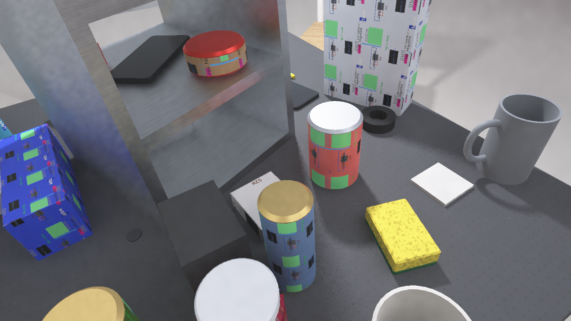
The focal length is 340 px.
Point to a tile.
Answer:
(441, 184)

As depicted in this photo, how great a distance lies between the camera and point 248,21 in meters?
0.496

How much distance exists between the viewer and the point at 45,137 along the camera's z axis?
524mm

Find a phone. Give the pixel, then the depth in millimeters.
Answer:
[149, 59], 498 millimeters

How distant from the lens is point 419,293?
0.282 meters

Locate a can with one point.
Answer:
[215,53]

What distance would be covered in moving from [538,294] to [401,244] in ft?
0.482

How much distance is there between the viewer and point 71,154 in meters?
0.613

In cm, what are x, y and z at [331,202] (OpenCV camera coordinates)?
(6.6, 5.9, 48.1)

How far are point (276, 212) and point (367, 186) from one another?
0.769 ft

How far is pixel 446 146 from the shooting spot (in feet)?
1.805

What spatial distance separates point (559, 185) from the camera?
472mm

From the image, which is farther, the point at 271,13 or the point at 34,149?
the point at 34,149

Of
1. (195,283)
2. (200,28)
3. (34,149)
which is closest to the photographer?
(195,283)

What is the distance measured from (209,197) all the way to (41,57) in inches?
9.37

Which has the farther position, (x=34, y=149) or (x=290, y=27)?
(x=290, y=27)

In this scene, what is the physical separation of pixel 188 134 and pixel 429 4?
44.9cm

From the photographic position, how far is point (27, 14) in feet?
1.039

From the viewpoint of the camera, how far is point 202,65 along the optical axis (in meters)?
0.442

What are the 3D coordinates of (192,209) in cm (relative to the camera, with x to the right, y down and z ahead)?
(-9.8, 5.2, 35.9)
